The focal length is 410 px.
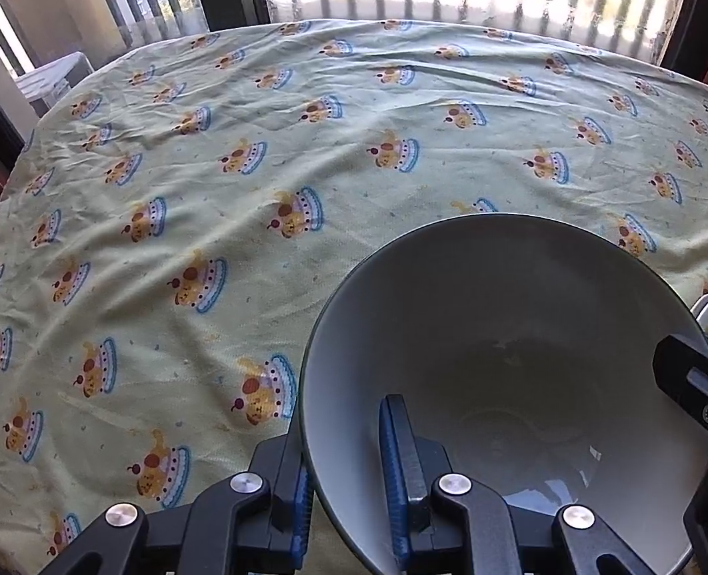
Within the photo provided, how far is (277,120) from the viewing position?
31.2 centimetres

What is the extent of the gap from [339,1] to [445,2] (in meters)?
0.522

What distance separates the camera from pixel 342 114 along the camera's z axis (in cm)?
30.8

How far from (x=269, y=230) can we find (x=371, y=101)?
0.152 meters

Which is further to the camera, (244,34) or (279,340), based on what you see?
(244,34)

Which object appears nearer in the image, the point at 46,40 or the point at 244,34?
the point at 244,34

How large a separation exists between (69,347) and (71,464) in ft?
0.256

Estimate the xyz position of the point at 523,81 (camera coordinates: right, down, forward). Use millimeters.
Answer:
(160, -195, 329)

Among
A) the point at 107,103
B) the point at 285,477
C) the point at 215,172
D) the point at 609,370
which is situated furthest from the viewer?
the point at 107,103

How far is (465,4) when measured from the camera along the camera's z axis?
1610mm

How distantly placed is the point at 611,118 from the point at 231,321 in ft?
1.199

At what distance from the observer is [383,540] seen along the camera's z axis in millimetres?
78

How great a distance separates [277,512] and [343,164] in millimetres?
244

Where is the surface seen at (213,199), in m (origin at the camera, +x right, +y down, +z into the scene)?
(-0.099, -0.063, 0.274)

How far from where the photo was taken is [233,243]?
24.6 centimetres

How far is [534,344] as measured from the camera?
134 mm

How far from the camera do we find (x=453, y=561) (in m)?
0.063

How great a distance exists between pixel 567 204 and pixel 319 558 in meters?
0.264

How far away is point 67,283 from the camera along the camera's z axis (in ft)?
0.818

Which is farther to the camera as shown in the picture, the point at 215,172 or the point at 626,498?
the point at 215,172

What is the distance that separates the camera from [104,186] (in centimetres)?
29.5

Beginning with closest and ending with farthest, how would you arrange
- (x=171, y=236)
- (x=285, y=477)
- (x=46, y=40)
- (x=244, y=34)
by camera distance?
(x=285, y=477)
(x=171, y=236)
(x=244, y=34)
(x=46, y=40)

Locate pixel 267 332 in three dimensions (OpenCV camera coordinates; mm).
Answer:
(-48, 24, 220)
